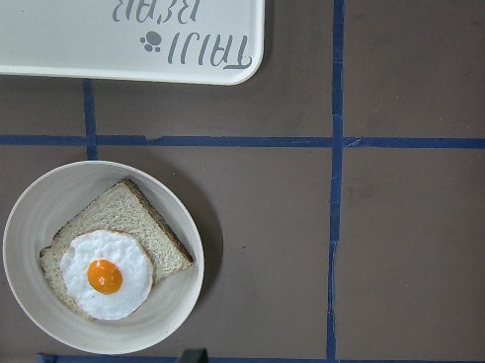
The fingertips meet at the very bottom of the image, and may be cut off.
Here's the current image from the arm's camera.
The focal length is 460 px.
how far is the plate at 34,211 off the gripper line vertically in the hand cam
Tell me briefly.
A correction of 5 mm up.
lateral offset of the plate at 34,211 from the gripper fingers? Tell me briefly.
Something like 286 mm to the left.
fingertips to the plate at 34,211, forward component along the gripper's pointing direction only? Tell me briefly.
293 mm or so.
